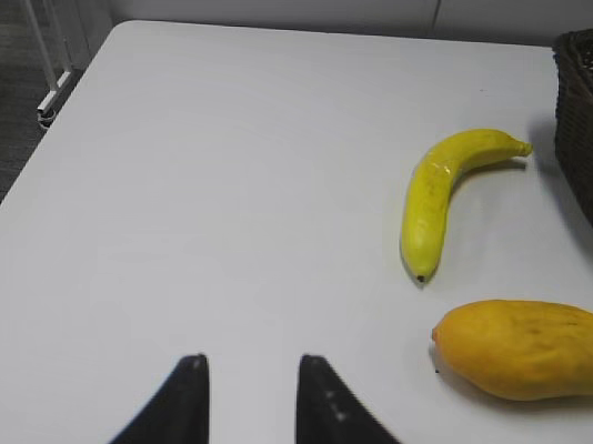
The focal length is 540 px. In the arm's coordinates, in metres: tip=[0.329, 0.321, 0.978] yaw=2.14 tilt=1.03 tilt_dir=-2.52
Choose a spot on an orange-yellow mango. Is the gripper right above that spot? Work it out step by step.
Orange-yellow mango: at (518, 345)
Where the gripper would land: below the image
Error right in the image ~ 0.132 m
Error up in the image ~ 0.096 m
Image right, in the arm's axes = (cos(yaw), sin(yaw)) = (cos(2.14), sin(2.14)) = (-0.539, 0.842)
Image up, in the arm's axes = (-sin(yaw), cos(yaw)) = (-0.842, -0.539)
Move = error right * image right + error up * image up = 0.132 * (-0.539, 0.842) + 0.096 * (-0.842, -0.539) = (-0.152, 0.059) m
Goal = tip + move = (0.329, 0.321) + (-0.152, 0.059) = (0.177, 0.380) m
Distance to move = sqrt((-0.152)**2 + 0.059**2) = 0.163 m
Lined up (within 0.02 m)? 0.163 >= 0.02, so no
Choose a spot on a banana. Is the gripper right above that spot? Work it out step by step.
Banana: at (439, 193)
Where the gripper would land: below the image
Error right in the image ~ 0.125 m
Error up in the image ~ 0.231 m
Image right, in the arm's axes = (cos(yaw), sin(yaw)) = (cos(2.14), sin(2.14)) = (-0.539, 0.842)
Image up, in the arm's axes = (-sin(yaw), cos(yaw)) = (-0.842, -0.539)
Move = error right * image right + error up * image up = 0.125 * (-0.539, 0.842) + 0.231 * (-0.842, -0.539) = (-0.262, -0.019) m
Goal = tip + move = (0.329, 0.321) + (-0.262, -0.019) = (0.067, 0.302) m
Distance to move = sqrt((-0.262)**2 + (-0.019)**2) = 0.263 m
Lined up (within 0.02 m)? 0.263 >= 0.02, so no
